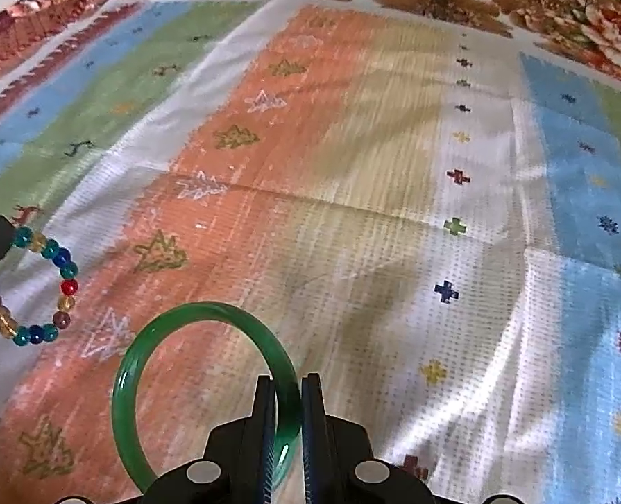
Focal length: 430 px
Q1. Compute the depth of the spot at pixel <267, 332> in camera coordinates. (in cm)
A1. 12.6 centimeters

Q2. Does the spot at pixel <495, 471> lie farther from the camera than the spot at pixel <492, 200>? (yes/no)
A2. no

Q3. Does the spot at pixel <553, 313> lie farther from the camera than the spot at pixel <386, 158>? (yes/no)
A3. no

